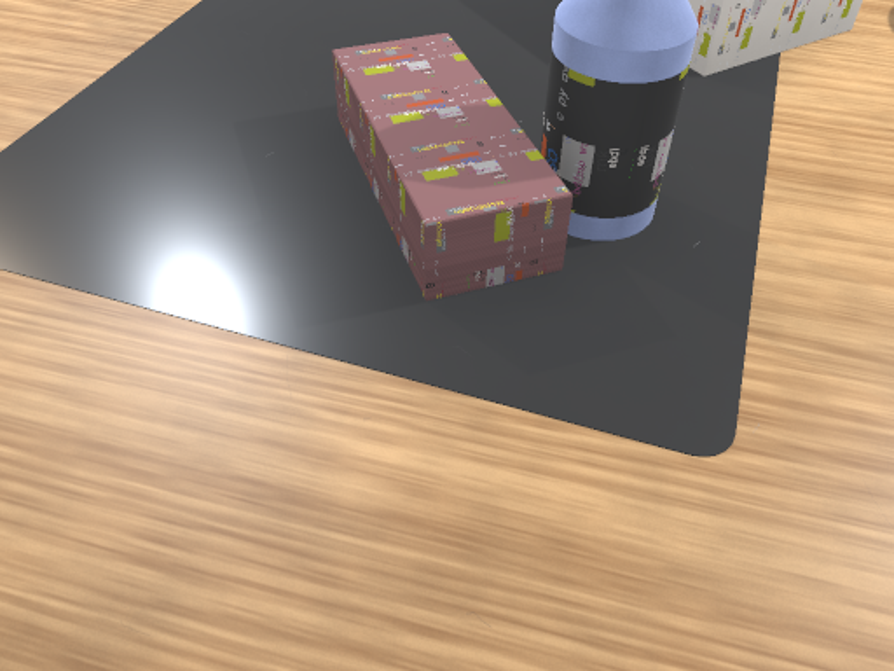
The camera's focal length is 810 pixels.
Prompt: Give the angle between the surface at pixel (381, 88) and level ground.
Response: 0 deg.

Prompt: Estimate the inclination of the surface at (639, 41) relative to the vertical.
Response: 34 deg.

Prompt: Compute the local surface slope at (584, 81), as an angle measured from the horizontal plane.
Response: 90 deg.

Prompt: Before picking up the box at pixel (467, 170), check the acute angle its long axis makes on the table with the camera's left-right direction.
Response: 71 deg.

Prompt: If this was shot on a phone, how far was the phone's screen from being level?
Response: 44 deg.

